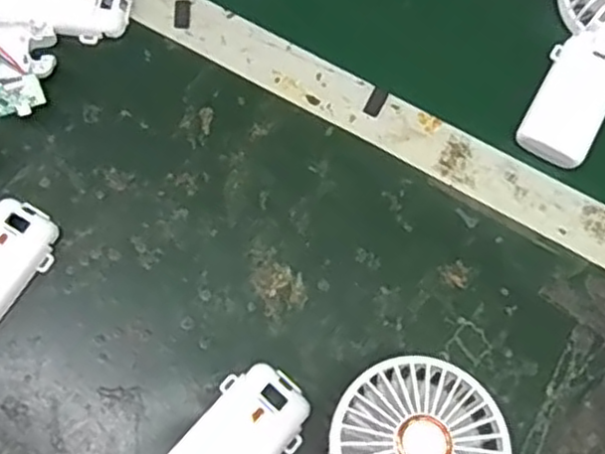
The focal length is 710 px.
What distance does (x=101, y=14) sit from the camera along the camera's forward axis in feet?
1.54

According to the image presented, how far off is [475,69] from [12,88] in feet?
1.07

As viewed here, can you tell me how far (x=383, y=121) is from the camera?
462 millimetres

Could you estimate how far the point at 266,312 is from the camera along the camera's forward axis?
0.41m

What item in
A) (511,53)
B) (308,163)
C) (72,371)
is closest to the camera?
(72,371)

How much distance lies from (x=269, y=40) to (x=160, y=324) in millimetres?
206

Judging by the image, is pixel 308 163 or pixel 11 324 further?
pixel 308 163

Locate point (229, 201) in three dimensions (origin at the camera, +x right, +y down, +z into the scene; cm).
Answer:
(-4.5, -1.6, 43.8)

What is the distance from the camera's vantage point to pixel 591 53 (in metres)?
0.48

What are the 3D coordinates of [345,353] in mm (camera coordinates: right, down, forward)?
(24, 72, 409)

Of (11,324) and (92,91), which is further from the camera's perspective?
(92,91)

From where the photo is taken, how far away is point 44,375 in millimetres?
396

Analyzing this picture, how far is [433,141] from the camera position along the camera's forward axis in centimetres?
46.0

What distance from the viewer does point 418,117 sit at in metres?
0.46

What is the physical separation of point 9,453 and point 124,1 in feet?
0.95

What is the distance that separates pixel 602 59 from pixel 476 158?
0.12 metres

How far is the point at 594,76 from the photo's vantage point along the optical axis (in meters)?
0.48

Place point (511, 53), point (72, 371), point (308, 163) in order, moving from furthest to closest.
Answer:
point (511, 53)
point (308, 163)
point (72, 371)

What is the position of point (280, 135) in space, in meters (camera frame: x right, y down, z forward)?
(-0.015, -0.059, 0.456)

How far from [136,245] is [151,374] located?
0.252 ft

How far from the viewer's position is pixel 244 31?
0.48 meters

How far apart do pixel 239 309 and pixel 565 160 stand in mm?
234

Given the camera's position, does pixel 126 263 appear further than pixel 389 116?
No
